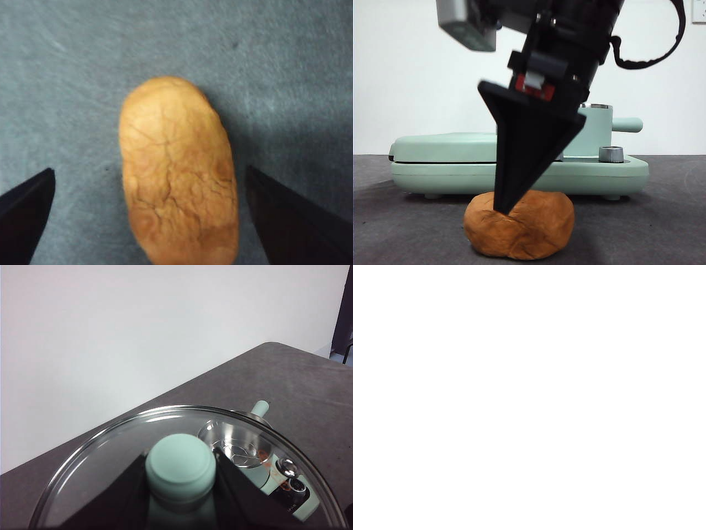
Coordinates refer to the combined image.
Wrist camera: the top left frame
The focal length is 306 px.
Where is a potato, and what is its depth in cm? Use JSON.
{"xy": [179, 180], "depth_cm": 13.2}
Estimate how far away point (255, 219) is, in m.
0.11
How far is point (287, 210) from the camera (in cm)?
8.9
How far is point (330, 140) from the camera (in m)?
0.17
